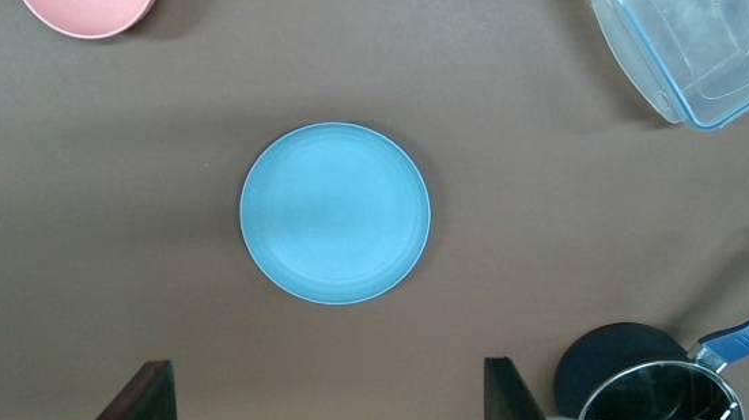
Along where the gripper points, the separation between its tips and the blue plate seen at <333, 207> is 0.406 m.
